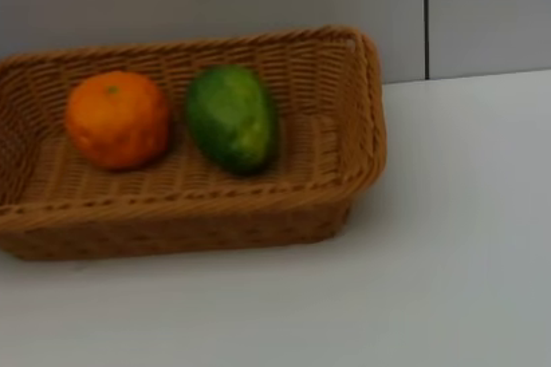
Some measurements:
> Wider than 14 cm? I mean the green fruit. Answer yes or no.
no
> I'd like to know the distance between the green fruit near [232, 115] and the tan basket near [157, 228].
10.6 cm
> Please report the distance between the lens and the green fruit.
55.6 cm
